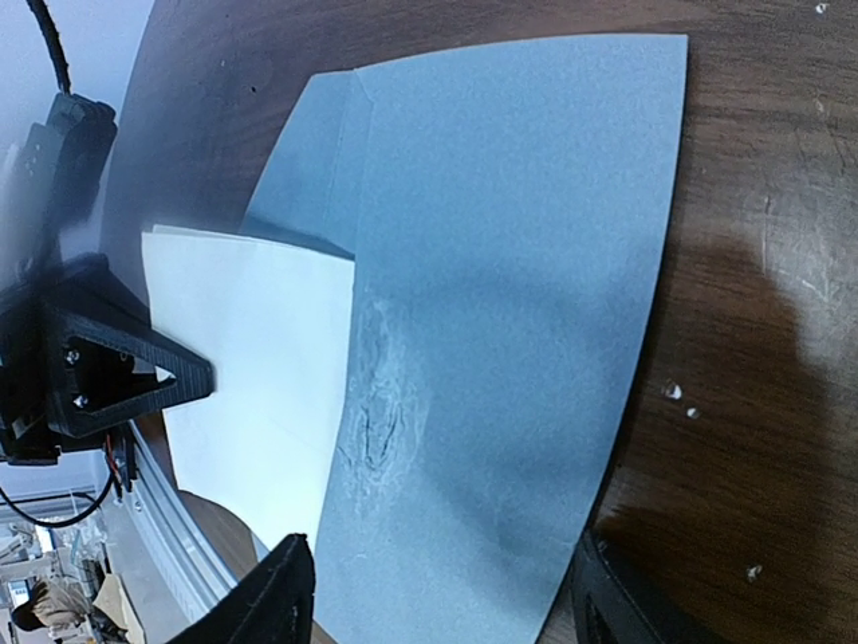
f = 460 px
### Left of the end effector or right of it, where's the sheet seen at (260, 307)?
left

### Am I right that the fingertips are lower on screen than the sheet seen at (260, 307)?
yes

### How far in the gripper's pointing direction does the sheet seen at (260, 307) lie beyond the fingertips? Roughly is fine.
8 cm

